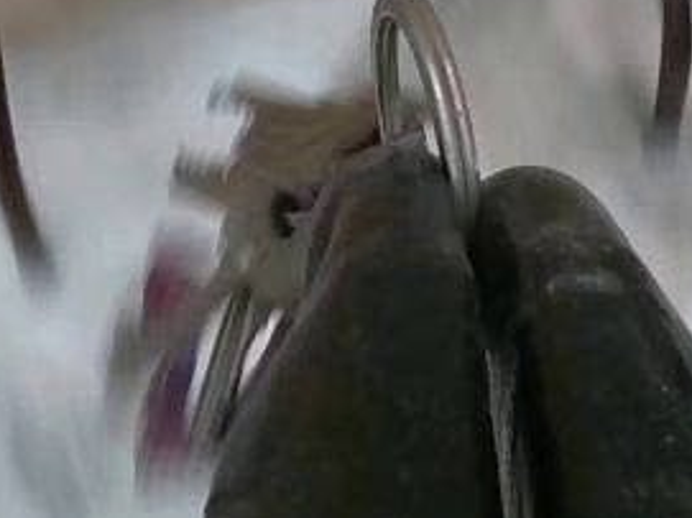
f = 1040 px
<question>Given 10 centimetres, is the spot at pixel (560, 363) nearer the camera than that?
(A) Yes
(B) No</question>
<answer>A</answer>
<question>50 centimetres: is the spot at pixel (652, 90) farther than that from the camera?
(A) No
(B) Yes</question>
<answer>B</answer>
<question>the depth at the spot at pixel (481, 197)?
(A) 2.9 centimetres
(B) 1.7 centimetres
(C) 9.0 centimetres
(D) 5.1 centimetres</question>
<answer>C</answer>
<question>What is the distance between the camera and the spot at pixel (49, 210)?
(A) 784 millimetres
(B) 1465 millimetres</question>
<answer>A</answer>
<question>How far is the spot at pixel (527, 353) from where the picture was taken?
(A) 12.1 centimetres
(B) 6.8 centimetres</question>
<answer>B</answer>
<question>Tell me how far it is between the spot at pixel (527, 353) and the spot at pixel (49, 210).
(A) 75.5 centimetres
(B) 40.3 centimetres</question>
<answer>A</answer>
